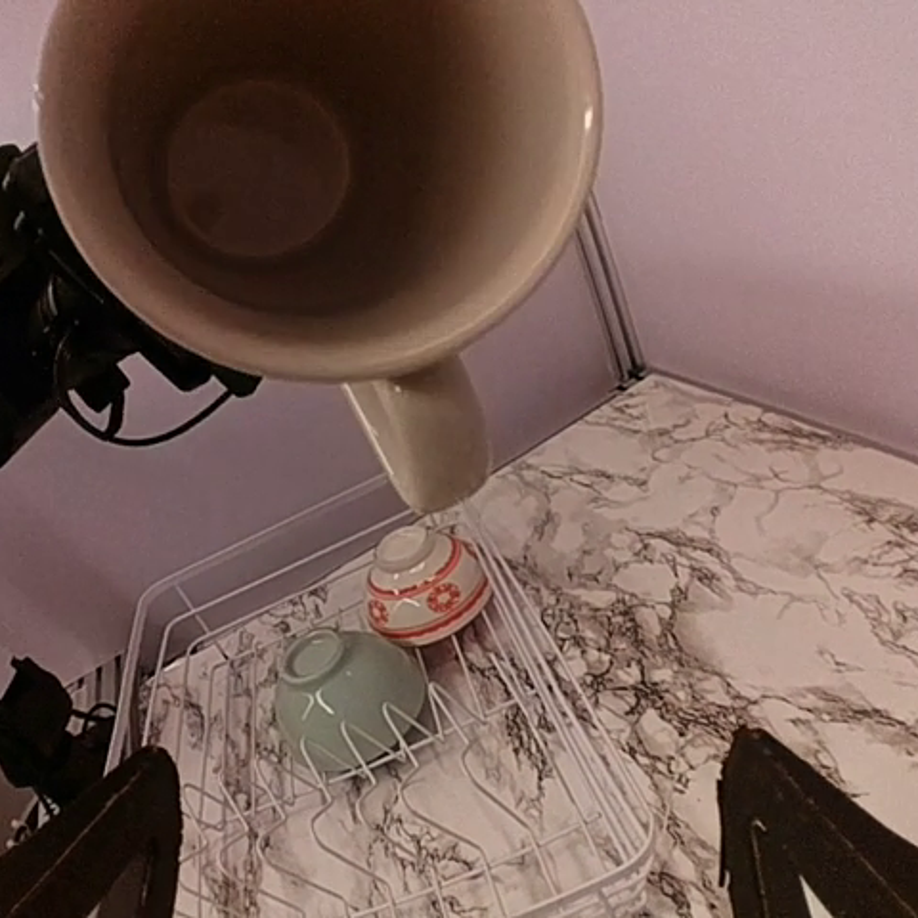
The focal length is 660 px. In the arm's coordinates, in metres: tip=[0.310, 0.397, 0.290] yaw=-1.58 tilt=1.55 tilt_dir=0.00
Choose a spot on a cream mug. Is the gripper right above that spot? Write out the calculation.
Cream mug: pixel (322, 190)
Going straight down, the gripper lands: below the image
Error right in the image ≈ -0.004 m
Error up in the image ≈ 0.131 m
Image right, in the arm's axes = (cos(yaw), sin(yaw)) = (cos(-1.58), sin(-1.58)) = (-0.009, -1.000)
Image up, in the arm's axes = (-sin(yaw), cos(yaw)) = (1.000, -0.009)
Move = error right · image right + error up · image up = -0.004 · (-0.009, -1.000) + 0.131 · (1.000, -0.009) = (0.131, 0.003) m
Goal = tip + move = (0.310, 0.397) + (0.131, 0.003) = (0.441, 0.400) m
Length of the move = √(0.131² + 0.003²) = 0.131 m
Lined up (within 0.02 m)? 0.131 ≥ 0.02, so no
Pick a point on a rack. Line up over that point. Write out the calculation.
Rack: pixel (503, 808)
Going straight down, the gripper lands: below the image
Error right in the image ≈ -0.065 m
Error up in the image ≈ 0.172 m
Image right, in the arm's axes = (cos(yaw), sin(yaw)) = (cos(-1.58), sin(-1.58)) = (-0.009, -1.000)
Image up, in the arm's axes = (-sin(yaw), cos(yaw)) = (1.000, -0.009)
Move = error right · image right + error up · image up = -0.065 · (-0.009, -1.000) + 0.172 · (1.000, -0.009) = (0.173, 0.063) m
Goal = tip + move = (0.310, 0.397) + (0.173, 0.063) = (0.483, 0.460) m
Length of the move = √(0.173² + 0.063²) = 0.184 m
Lined up before moving (within 0.02 m)? 0.184 ≥ 0.02, so no
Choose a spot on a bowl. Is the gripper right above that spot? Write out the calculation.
Bowl: pixel (350, 689)
Going straight down, the gripper lands: below the image
Error right in the image ≈ -0.143 m
Error up in the image ≈ 0.242 m
Image right, in the arm's axes = (cos(yaw), sin(yaw)) = (cos(-1.58), sin(-1.58)) = (-0.009, -1.000)
Image up, in the arm's axes = (-sin(yaw), cos(yaw)) = (1.000, -0.009)
Move = error right · image right + error up · image up = -0.143 · (-0.009, -1.000) + 0.242 · (1.000, -0.009) = (0.243, 0.141) m
Goal = tip + move = (0.310, 0.397) + (0.243, 0.141) = (0.553, 0.538) m
Length of the move = √(0.243² + 0.141²) = 0.281 m
Lined up (within 0.02 m)? 0.281 ≥ 0.02, so no
